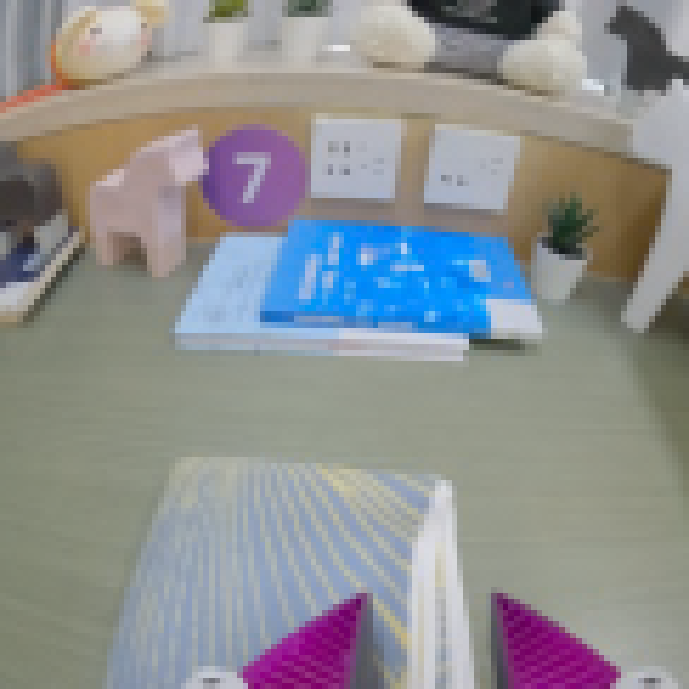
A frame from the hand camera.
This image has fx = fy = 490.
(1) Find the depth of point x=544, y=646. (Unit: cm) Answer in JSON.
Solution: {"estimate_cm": 10.2}
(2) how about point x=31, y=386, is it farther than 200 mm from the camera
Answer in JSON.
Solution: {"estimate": true}
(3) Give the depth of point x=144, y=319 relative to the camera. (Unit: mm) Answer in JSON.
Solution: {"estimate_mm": 440}
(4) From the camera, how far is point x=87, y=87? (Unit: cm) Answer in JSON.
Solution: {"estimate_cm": 48.6}
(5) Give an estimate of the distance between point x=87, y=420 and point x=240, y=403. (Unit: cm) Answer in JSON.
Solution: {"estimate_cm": 12.6}
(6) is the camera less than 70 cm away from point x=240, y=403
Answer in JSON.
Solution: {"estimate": true}
